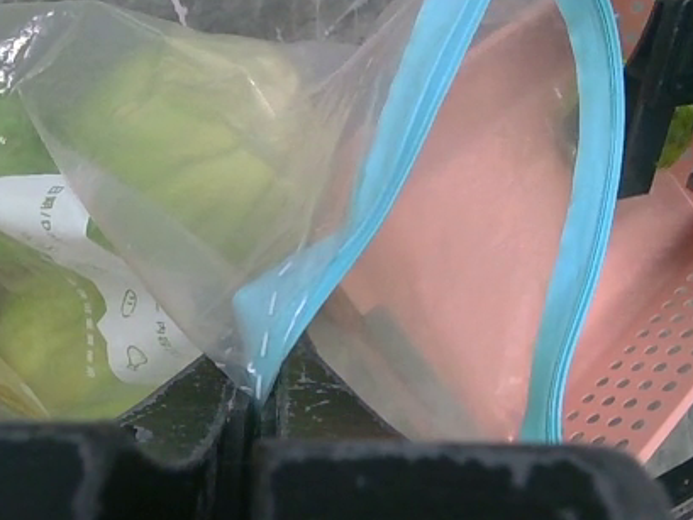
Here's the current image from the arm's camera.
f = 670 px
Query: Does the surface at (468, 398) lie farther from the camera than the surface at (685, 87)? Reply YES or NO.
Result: YES
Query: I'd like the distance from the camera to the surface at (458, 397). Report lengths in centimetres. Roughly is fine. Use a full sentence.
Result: The surface at (458, 397) has a depth from the camera of 38 cm.
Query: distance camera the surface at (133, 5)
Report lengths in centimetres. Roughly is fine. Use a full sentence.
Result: Relative to the camera, the surface at (133, 5) sits at a depth of 36 cm.
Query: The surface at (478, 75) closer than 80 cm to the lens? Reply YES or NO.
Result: YES
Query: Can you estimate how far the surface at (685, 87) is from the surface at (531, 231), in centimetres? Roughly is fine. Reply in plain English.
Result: Straight-line distance, the surface at (531, 231) to the surface at (685, 87): 13 cm.
